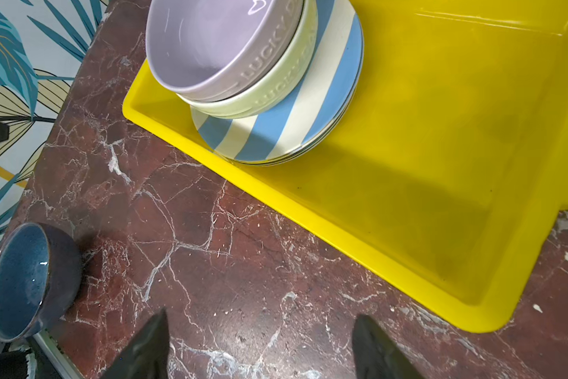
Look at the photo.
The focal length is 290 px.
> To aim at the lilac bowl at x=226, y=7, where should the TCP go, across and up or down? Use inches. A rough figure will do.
left 1 / up 3
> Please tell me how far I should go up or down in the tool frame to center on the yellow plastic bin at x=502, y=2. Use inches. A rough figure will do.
up 4
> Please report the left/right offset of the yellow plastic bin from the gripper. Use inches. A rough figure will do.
right 8
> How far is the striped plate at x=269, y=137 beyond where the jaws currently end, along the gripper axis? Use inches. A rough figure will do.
8
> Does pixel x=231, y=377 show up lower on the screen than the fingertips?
yes
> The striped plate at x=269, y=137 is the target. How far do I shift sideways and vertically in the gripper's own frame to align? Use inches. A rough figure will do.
right 1 / down 1
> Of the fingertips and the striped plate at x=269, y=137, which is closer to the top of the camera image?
the striped plate at x=269, y=137
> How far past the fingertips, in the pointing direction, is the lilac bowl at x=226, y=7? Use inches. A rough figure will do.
10
